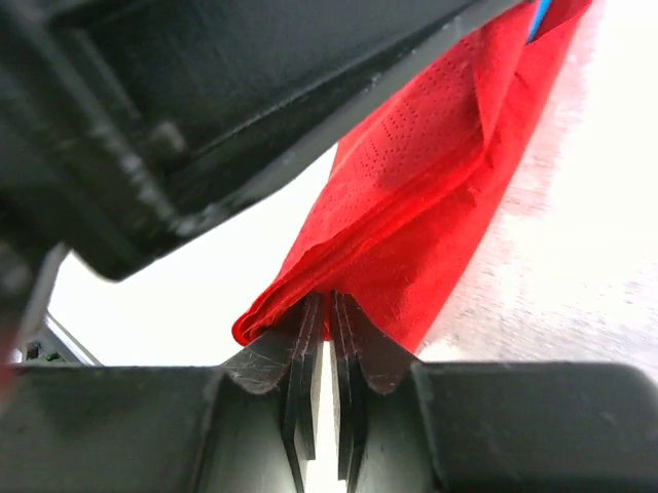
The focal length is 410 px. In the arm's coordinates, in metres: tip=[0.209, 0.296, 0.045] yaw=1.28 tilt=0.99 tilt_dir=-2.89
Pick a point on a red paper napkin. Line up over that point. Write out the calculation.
Red paper napkin: at (398, 220)
Going straight down, the gripper lands at: (319, 296)
Error right in the image ≈ 0.025 m
Error up in the image ≈ 0.028 m
Image right, in the arm's axes = (cos(yaw), sin(yaw)) = (cos(1.28), sin(1.28)) = (0.287, 0.958)
Image up, in the arm's axes = (-sin(yaw), cos(yaw)) = (-0.958, 0.287)
Move = error right · image right + error up · image up = 0.025 · (0.287, 0.958) + 0.028 · (-0.958, 0.287) = (-0.020, 0.032) m
Goal = tip + move = (0.209, 0.296) + (-0.020, 0.032) = (0.189, 0.328) m
Length of the move = √((-0.020)² + 0.032²) = 0.038 m
Lined up already (within 0.02 m)? 0.038 ≥ 0.02, so no
